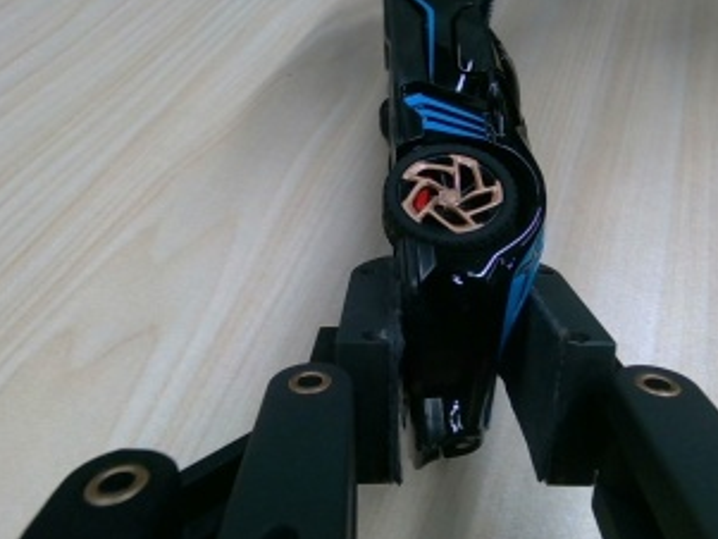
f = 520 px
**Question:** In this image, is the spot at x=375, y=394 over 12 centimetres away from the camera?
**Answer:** no

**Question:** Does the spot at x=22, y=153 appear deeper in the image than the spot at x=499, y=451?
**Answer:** yes

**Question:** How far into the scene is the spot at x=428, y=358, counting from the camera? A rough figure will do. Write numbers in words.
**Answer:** eight centimetres

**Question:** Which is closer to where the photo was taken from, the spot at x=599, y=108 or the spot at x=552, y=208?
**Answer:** the spot at x=552, y=208

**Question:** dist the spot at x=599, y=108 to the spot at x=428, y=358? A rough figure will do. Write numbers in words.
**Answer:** fifteen centimetres

